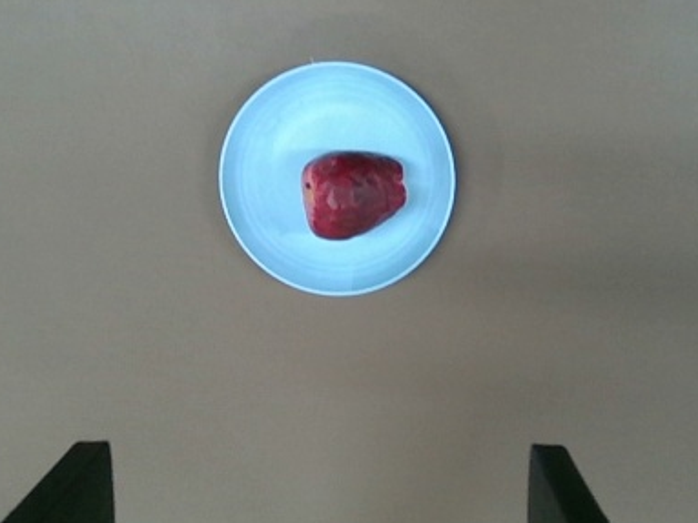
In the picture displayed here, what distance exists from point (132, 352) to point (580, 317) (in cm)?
41.7

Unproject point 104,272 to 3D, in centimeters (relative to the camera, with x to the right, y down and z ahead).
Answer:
(-22.5, 0.9, 65.8)

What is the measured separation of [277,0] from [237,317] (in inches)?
11.20

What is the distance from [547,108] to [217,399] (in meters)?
0.404

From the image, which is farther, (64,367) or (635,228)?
(64,367)

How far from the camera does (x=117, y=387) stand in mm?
688

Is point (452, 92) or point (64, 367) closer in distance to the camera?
point (452, 92)

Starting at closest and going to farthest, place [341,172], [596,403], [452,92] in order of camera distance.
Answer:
[341,172] < [452,92] < [596,403]

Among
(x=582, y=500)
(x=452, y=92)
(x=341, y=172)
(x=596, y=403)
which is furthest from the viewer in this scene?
(x=596, y=403)

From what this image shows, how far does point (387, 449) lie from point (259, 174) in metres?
0.288

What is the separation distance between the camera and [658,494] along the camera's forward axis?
676 mm

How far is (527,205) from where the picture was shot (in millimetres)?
612

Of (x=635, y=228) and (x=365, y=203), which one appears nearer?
(x=365, y=203)

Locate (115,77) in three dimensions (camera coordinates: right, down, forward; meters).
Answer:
(-0.202, -0.160, 0.608)

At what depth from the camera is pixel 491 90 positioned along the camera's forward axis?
1.928 feet

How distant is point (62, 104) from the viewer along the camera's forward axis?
0.618 meters

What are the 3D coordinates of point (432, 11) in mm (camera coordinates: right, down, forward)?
(70, -208, 574)

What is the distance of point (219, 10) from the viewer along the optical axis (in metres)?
0.586

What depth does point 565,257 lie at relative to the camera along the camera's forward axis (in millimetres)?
622

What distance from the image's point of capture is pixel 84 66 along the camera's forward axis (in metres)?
0.608

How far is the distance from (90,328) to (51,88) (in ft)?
0.734

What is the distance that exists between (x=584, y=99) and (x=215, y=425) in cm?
45.2

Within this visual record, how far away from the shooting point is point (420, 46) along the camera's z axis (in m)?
0.582
